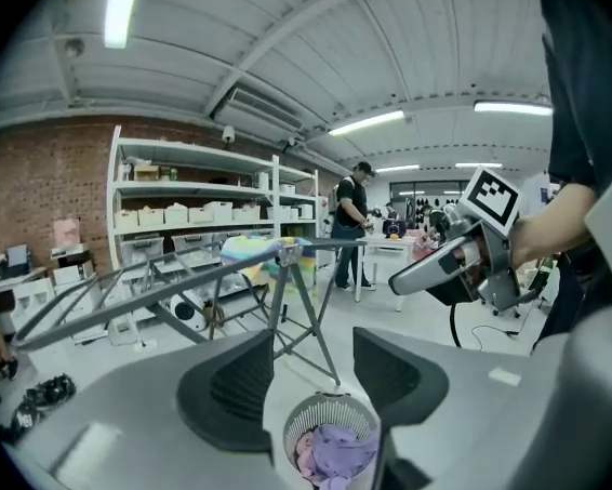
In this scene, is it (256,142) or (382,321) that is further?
(256,142)

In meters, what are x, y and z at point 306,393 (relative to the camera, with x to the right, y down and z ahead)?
(-0.008, 0.862, 0.751)

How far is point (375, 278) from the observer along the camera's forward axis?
239.6 cm

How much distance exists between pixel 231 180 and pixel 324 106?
1894 millimetres

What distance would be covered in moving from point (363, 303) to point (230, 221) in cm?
187.6

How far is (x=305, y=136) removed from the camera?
3030 millimetres

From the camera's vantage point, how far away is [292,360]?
1020 millimetres

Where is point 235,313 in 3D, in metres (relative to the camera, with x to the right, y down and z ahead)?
(-0.797, 0.754, 1.677)

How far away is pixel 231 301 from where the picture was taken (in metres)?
1.955

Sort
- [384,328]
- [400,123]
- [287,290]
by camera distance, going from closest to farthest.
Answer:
[287,290] → [384,328] → [400,123]

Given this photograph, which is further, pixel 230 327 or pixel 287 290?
pixel 230 327

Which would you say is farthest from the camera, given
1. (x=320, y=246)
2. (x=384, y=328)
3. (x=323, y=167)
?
(x=323, y=167)

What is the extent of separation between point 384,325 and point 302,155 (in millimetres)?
3467

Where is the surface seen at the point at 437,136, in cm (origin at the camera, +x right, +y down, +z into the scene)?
(273.1, -233.7, 250.5)

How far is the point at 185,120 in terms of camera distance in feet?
5.611

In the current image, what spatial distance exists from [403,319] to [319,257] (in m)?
2.111

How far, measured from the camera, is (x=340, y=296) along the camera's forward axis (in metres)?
2.056

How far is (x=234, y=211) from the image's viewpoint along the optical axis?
194.3 cm

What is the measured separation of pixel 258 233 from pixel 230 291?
32.22 inches

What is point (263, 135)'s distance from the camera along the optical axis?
101.90 inches

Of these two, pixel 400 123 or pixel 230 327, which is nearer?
pixel 230 327

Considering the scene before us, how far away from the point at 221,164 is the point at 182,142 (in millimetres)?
685

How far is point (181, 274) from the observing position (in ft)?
4.827
